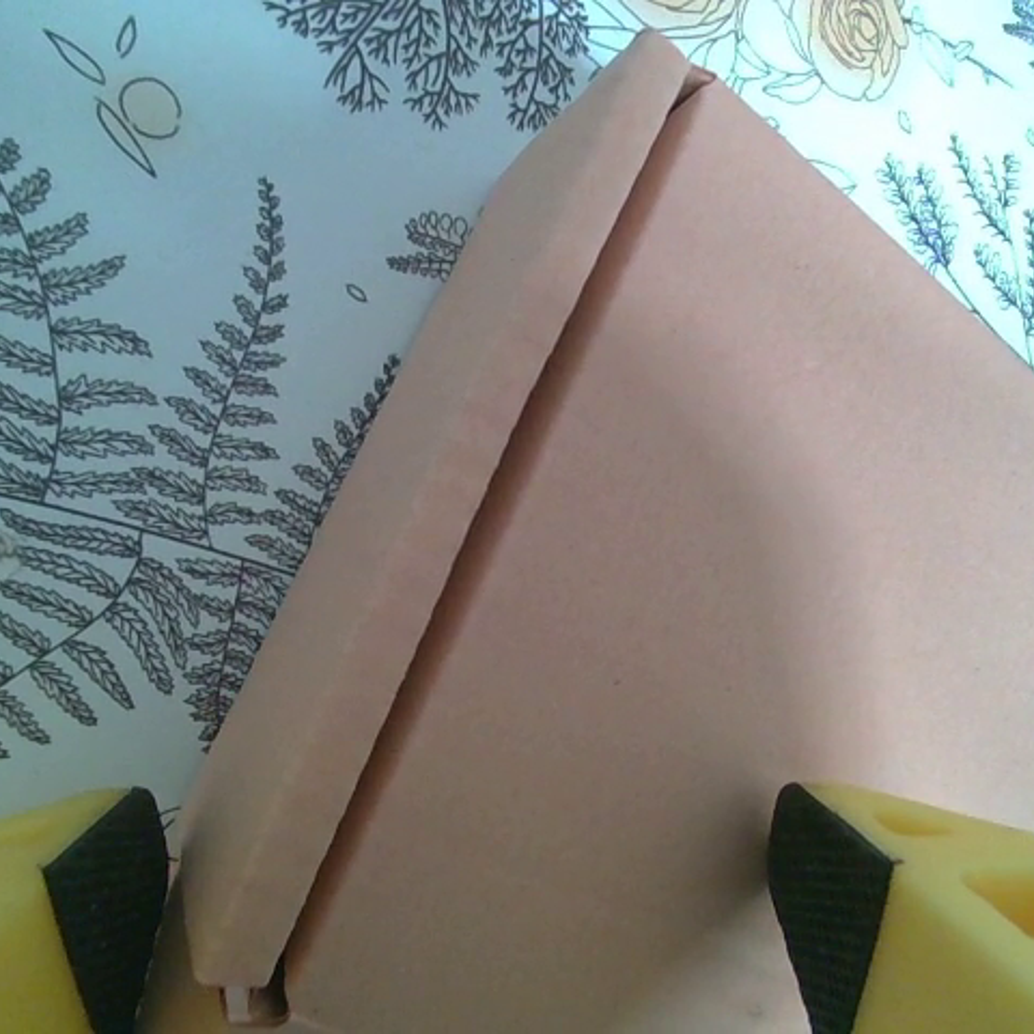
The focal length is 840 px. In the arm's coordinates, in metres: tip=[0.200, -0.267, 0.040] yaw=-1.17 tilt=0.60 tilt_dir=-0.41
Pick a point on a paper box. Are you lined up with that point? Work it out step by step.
Paper box: pixel (711, 518)
Spot straight below the gripper: (465, 825)
Gap right in the picture ≈ 0.023 m
Gap up in the picture ≈ 0.034 m
Picture right, in the arm's axes = (cos(yaw), sin(yaw)) = (cos(-1.17), sin(-1.17)) = (0.390, -0.921)
Picture up, in the arm's axes = (-sin(yaw), cos(yaw)) = (0.921, 0.390)
Move = gap right × picture right + gap up × picture up = 0.023 × (0.390, -0.921) + 0.034 × (0.921, 0.390) = (0.040, -0.008) m
Goal = tip + move = (0.200, -0.267) + (0.040, -0.008) = (0.240, -0.275) m
Distance to move = √(0.040² + (-0.008)²) = 0.041 m
Lined up (within 0.02 m)? 0.041 ≥ 0.02, so no
